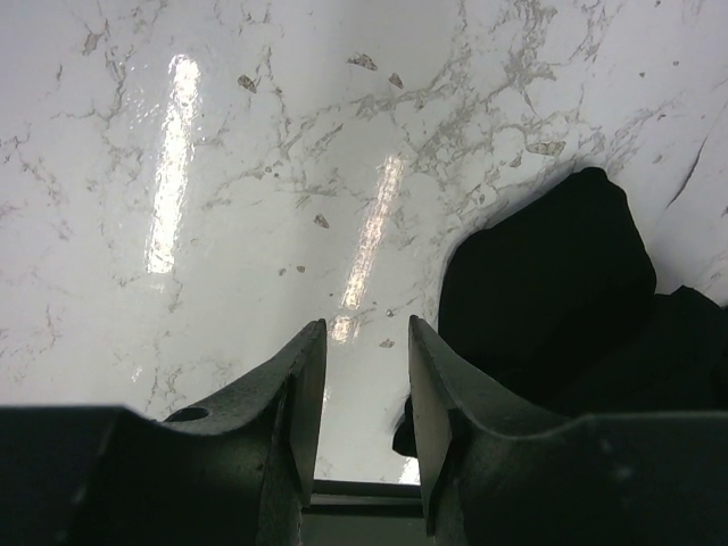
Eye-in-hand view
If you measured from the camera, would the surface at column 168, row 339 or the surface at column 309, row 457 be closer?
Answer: the surface at column 309, row 457
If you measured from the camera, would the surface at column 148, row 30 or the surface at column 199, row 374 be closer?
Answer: the surface at column 148, row 30
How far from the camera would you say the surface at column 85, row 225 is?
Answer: around 24.5cm
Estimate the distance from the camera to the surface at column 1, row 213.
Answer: around 23.4cm
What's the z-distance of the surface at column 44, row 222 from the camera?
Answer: around 24.0cm
